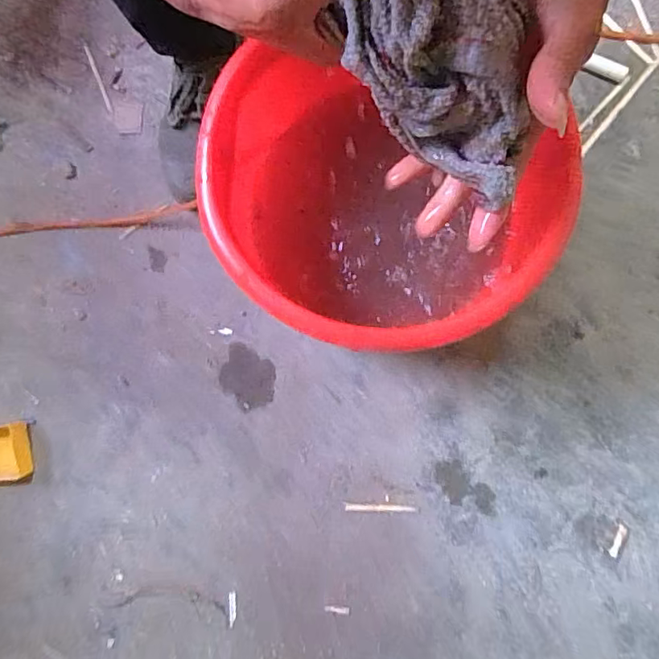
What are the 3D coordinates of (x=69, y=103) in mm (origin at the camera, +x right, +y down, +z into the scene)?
(-379, -331, 741)

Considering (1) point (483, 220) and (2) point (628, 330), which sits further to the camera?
(2) point (628, 330)

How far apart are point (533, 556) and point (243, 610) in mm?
341

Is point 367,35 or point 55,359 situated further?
point 55,359

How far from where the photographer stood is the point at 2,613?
0.626 m

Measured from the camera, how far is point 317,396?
2.155 ft

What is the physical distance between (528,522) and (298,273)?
0.406m

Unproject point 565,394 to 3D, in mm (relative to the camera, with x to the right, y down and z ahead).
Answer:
(293, 80, 647)

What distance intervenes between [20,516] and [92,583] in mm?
121

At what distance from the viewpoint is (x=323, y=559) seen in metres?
0.625

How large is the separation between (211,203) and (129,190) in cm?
37.3

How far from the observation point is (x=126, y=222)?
704 mm

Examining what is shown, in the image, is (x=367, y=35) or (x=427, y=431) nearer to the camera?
(x=367, y=35)

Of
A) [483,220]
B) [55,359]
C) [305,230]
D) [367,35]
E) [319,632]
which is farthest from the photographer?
[55,359]

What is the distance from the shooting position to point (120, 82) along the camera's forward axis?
743 mm

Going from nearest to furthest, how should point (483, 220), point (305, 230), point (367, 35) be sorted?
point (367, 35) < point (483, 220) < point (305, 230)

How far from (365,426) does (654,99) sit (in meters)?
0.607

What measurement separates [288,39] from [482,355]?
1.577 ft

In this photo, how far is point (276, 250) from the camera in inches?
19.81

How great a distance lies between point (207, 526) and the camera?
2.090ft

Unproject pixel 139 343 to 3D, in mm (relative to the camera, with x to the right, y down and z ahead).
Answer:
(-246, 16, 675)

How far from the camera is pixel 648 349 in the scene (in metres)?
0.659

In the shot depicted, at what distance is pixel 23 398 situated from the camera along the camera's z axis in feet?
2.178
